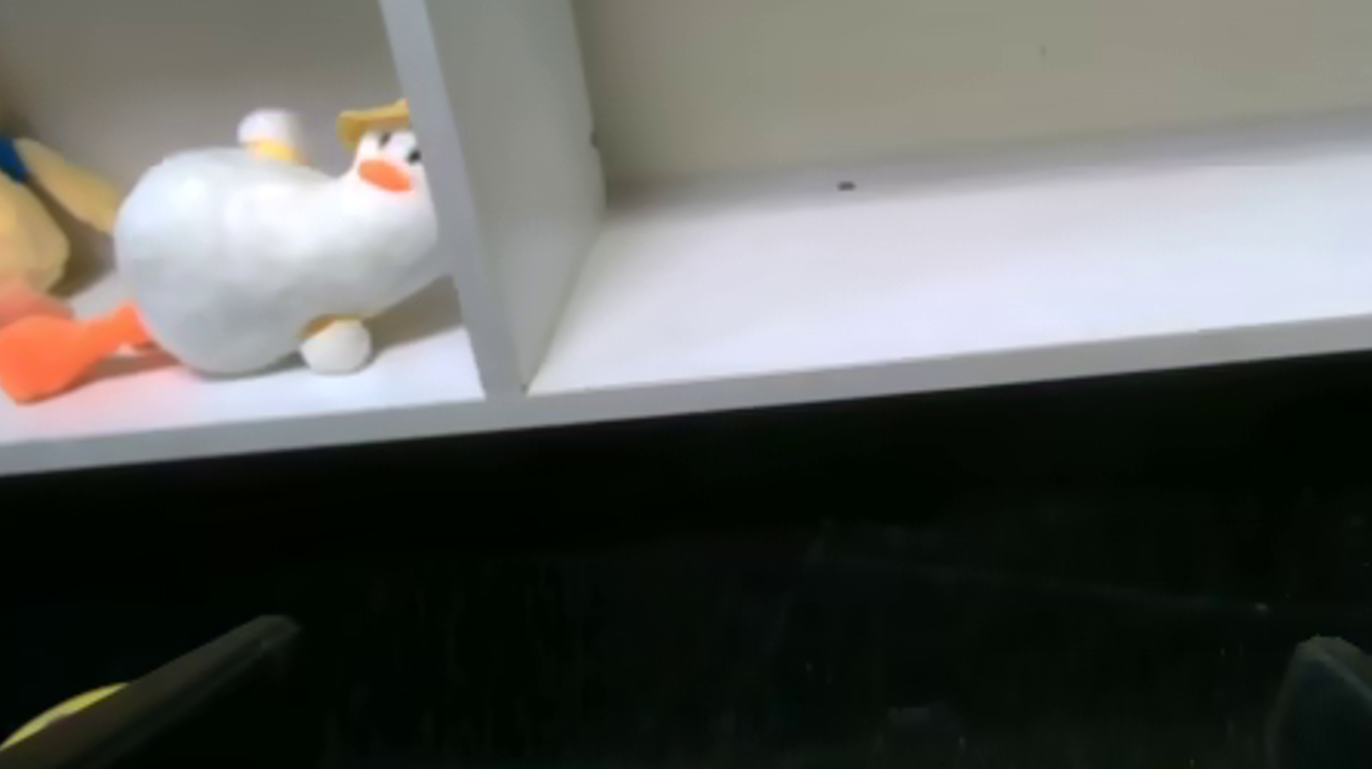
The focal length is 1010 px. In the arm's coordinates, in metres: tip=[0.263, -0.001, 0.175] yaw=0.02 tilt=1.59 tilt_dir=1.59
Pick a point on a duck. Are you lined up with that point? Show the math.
Duck: pixel (272, 250)
Where the gripper would land, going straight down: below the image
Error right in the image: about -0.176 m
Error up in the image: about 0.217 m
Image right, in the arm's axes = (cos(yaw), sin(yaw)) = (cos(0.02), sin(0.02)) = (1.000, 0.020)
Image up, in the arm's axes = (-sin(yaw), cos(yaw)) = (-0.020, 1.000)
Move = error right * image right + error up * image up = -0.176 * (1.000, 0.020) + 0.217 * (-0.020, 1.000) = (-0.180, 0.213) m
Target = tip + move = (0.263, -0.001) + (-0.180, 0.213) = (0.083, 0.212) m
Length of the move = sqrt((-0.180)^2 + 0.213^2) = 0.279 m
Lined up (within 0.02 m)? 0.279 >= 0.02, so no
